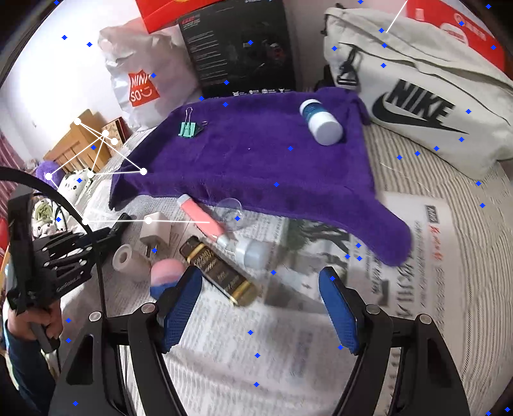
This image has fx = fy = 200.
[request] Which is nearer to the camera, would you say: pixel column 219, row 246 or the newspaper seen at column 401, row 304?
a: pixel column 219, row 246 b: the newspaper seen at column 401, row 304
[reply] b
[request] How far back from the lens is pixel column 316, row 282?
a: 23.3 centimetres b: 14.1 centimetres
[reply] b
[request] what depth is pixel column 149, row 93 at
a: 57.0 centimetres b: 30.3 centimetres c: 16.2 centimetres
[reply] b
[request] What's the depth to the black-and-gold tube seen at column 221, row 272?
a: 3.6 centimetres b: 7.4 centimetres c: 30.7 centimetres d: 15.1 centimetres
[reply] d
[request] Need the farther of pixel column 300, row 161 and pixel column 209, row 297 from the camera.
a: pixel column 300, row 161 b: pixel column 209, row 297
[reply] a
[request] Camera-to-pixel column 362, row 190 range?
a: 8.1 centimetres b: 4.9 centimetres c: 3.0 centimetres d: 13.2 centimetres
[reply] d
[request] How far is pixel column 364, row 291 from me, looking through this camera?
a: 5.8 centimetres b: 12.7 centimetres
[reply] b
